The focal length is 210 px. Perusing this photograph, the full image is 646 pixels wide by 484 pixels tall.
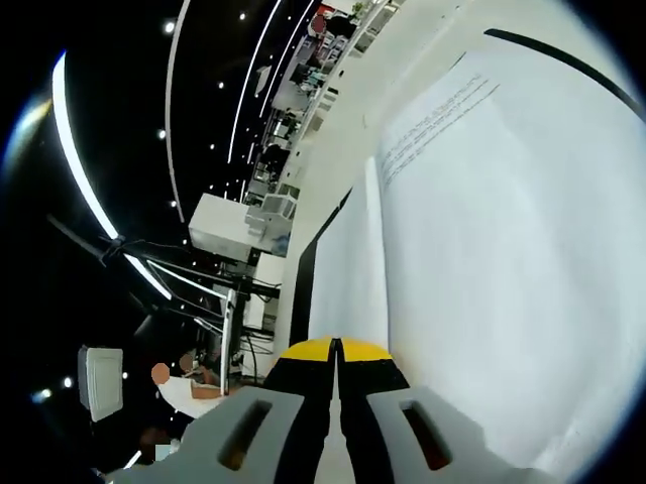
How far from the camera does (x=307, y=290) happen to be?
0.336 m

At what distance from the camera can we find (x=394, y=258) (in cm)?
13.6

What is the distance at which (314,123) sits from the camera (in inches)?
100.73

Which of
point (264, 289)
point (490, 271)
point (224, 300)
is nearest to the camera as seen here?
point (490, 271)

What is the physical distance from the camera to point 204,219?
392.3 centimetres

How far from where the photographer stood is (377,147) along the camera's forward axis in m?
0.240

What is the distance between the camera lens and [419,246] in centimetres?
11.6

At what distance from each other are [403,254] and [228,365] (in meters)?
0.471

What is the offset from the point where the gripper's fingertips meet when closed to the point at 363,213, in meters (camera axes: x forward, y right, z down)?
(0.076, 0.027, -0.094)

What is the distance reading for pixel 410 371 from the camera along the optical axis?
0.302 feet

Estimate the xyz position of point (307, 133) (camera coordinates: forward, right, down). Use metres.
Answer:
(2.399, -0.309, -1.421)

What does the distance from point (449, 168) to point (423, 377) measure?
0.378 ft

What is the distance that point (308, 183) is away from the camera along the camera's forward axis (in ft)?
2.118

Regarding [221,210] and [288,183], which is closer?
[288,183]

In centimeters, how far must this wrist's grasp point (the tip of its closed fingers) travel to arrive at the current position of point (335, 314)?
8.0

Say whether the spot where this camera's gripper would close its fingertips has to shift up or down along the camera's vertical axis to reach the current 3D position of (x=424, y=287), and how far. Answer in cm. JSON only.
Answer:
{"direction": "up", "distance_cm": 4.0}

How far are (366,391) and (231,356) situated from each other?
19.03 inches

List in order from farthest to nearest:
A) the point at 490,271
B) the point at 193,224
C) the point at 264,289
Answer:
the point at 193,224 > the point at 264,289 > the point at 490,271

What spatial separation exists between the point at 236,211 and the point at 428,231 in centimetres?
465.8

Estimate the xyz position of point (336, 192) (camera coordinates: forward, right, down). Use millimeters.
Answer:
(340, 8, -89)

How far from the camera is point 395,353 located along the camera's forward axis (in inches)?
4.23

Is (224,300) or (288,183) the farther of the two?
(288,183)

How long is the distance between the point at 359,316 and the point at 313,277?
174 mm

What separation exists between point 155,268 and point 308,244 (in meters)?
0.409

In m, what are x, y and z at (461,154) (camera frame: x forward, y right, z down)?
(0.098, 0.075, -0.053)

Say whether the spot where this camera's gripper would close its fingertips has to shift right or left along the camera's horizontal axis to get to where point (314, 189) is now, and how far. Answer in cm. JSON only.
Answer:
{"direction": "left", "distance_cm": 4.8}
